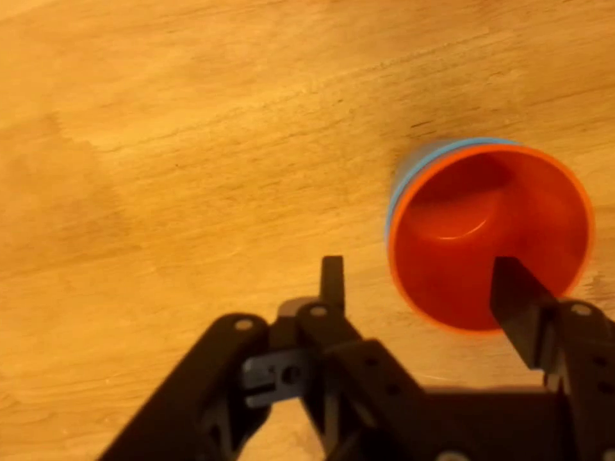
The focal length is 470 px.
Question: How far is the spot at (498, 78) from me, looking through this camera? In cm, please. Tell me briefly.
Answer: About 24.9 cm.

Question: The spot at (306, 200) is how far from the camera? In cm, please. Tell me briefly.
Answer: Roughly 29.0 cm from the viewpoint.

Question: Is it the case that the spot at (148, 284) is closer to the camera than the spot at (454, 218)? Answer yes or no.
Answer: No

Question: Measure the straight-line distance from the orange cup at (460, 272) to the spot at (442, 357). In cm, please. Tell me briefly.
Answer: My estimate is 9.8 cm.

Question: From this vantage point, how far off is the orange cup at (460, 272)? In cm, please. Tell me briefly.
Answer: It's roughly 23.3 cm from the lens.

